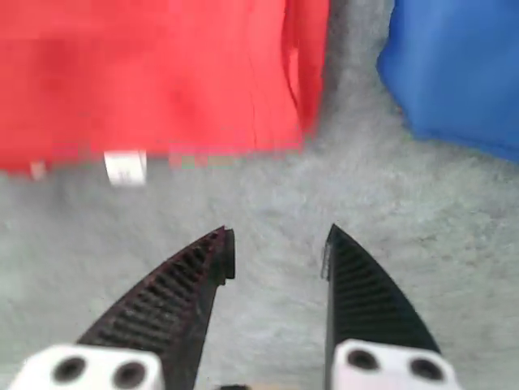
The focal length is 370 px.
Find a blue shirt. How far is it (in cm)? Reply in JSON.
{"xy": [462, 73], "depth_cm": 11.1}
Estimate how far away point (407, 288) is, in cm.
18.9
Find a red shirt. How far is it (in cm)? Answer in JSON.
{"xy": [163, 73], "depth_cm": 14.0}
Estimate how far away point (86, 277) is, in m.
0.197
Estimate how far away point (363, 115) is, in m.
0.153
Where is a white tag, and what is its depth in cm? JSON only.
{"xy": [126, 167], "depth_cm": 16.9}
